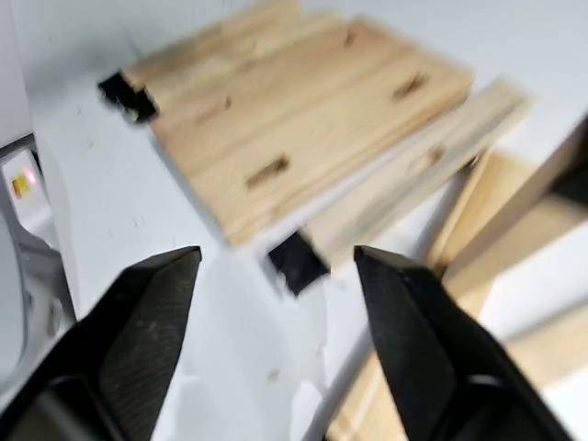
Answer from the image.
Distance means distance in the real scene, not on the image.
The direct distance between pixel column 266, row 239 and pixel column 248, row 368 works out to 0.083 m.
The depth of pixel column 327, row 229 is 0.179 m.
A string stretched from pixel column 405, row 243 to pixel column 398, row 258 would measure 0.114 m.
The camera sees pixel column 266, row 239 at a depth of 0.197 m.
